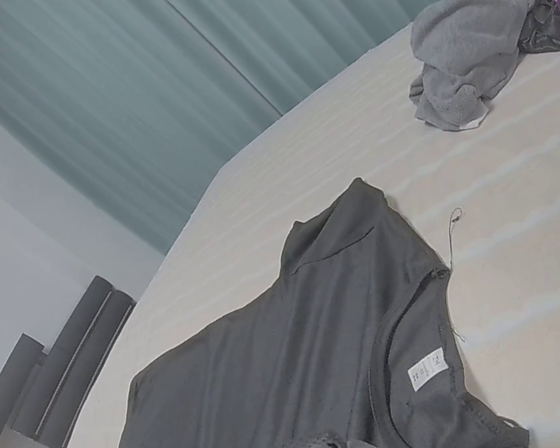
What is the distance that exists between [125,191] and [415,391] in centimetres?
255.8

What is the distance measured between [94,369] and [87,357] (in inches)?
3.59

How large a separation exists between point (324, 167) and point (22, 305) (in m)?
2.39

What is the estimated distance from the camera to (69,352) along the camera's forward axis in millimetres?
2018

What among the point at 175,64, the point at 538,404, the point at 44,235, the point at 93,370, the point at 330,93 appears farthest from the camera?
the point at 44,235

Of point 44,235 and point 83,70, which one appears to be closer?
point 83,70

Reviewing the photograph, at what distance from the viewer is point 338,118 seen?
2.626ft

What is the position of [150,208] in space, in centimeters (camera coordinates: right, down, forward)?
(-94.9, -12.5, 248.5)

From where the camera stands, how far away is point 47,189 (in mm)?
2376

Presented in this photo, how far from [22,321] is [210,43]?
6.780ft

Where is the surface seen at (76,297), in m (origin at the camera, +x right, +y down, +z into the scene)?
(-1.489, 0.484, 2.284)

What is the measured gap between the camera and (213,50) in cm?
165.5

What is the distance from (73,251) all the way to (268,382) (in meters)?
2.54

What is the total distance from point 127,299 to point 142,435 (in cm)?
220.0

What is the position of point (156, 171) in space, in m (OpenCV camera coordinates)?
(-0.818, -0.352, 2.238)

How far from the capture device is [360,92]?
32.97 inches

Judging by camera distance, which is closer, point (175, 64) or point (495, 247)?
point (495, 247)

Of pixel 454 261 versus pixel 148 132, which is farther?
pixel 148 132

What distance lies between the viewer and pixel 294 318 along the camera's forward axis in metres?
0.36

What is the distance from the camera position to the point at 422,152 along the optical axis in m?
0.41

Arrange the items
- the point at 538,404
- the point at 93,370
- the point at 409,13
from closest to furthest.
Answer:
the point at 538,404
the point at 409,13
the point at 93,370

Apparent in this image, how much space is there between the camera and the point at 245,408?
0.33 metres

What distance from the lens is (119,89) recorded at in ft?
6.24
